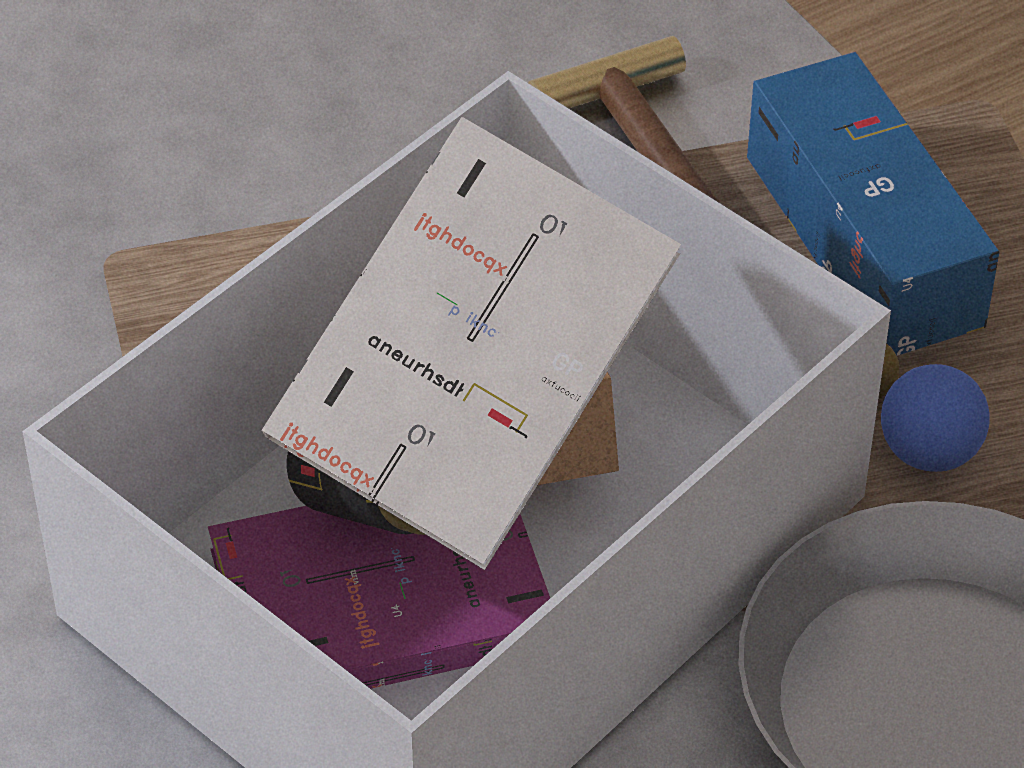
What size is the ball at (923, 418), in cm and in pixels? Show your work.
Real size ~ 6.6 cm
Edges: (881, 418), (989, 418)
Apparent size = 989 - 881 = 108 px
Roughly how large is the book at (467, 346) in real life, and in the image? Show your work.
Real size ~ 21.7 cm
Edges: (372, 501), (571, 180)
Apparent size = sqrt((571 - 372)**2 + (501 - 180)**2) = 378 px
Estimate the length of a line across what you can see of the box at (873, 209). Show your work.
Real size ~ 21.8 cm
Edges: (776, 74), (963, 334)
Apparent size = sqrt((963 - 776)**2 + (334 - 74)**2) = 320 px
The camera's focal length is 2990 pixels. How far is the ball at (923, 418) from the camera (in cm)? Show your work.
Distance from the camera = focal length * real size / apparent size = 2990 * 6.6 / 108 = 182.7 cm
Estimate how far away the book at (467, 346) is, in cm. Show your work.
Distance from the camera = focal length * real size / apparent size = 2990 * 21.7 / 378 = 171.6 cm
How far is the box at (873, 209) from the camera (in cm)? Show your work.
Distance from the camera = focal length * real size / apparent size = 2990 * 21.8 / 320 = 203.7 cm
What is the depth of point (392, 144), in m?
2.062
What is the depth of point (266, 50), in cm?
212.5
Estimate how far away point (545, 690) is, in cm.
163.2
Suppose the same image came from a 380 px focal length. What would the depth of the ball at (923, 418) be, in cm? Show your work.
Distance from the camera = focal length * real size / apparent size = 380 * 6.6 / 108 = 23.2 cm
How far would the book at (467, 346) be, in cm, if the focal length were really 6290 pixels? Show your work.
Distance from the camera = focal length * real size / apparent size = 6290 * 21.7 / 378 = 361.1 cm
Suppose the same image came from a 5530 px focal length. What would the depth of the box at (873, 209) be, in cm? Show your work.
Distance from the camera = focal length * real size / apparent size = 5530 * 21.8 / 320 = 376.7 cm
